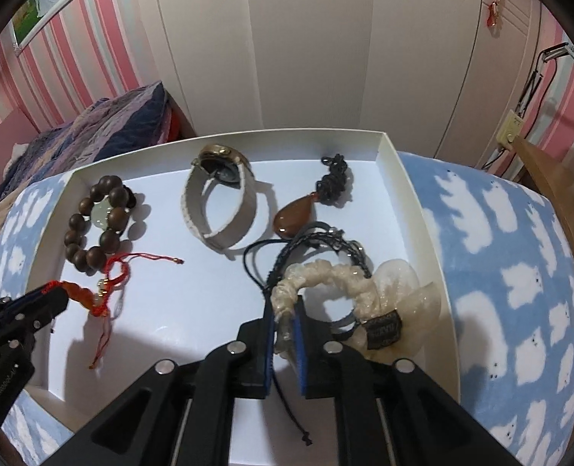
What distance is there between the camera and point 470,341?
115 mm

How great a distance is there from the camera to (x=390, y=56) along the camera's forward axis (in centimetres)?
58.7

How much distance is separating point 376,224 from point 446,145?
1035 millimetres

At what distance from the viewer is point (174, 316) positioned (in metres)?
0.134

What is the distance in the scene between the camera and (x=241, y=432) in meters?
0.097

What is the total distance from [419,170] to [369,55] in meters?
0.709

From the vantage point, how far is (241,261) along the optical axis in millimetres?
154

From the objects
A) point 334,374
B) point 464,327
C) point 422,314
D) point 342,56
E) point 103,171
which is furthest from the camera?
point 342,56

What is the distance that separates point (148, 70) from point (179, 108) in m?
0.787

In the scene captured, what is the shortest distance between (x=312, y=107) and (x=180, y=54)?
1.840 ft

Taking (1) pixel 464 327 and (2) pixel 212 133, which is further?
(2) pixel 212 133

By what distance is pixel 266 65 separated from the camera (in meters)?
0.678

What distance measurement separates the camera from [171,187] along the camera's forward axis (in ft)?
0.627

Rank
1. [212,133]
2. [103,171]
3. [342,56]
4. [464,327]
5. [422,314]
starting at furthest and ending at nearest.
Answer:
[212,133], [342,56], [103,171], [464,327], [422,314]

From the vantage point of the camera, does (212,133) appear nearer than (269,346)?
No

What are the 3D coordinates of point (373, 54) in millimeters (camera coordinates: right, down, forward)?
(304, -624, 596)

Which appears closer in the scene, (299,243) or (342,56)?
(299,243)

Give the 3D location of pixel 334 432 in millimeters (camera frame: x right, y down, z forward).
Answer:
(29, 114, 96)

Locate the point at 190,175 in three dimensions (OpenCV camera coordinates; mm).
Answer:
(-75, -45, 166)

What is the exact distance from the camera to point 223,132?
36.81 inches

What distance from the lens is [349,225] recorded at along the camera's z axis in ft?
0.545

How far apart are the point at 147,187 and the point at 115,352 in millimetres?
150

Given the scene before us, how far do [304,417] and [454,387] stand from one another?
0.086 meters
